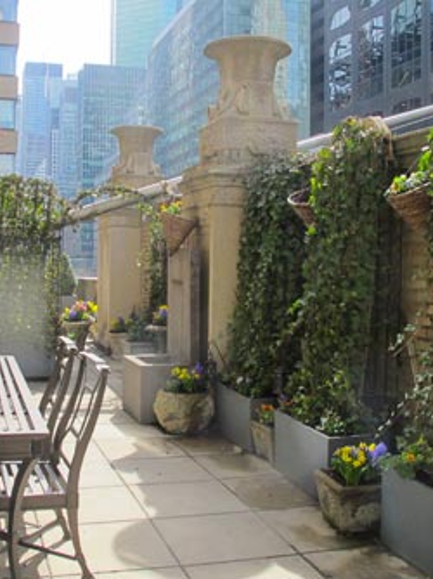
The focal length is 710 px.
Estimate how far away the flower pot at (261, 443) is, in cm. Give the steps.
Edge pixels: (252, 420), (272, 461)
True span ~ 33.2 cm
Span in pixels = sqrt((272 - 252)**2 + (461 - 420)**2) = 46 px
Depth = focal length * true span / span in pixels = 710 * 33.2 / 46 = 512.4 cm
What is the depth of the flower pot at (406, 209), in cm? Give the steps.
Edge pixels: (386, 200), (430, 200)
True span ~ 22.3 cm
Span in pixels = 430 - 386 = 44 px
Depth = focal length * true span / span in pixels = 710 * 22.3 / 44 = 359.8 cm
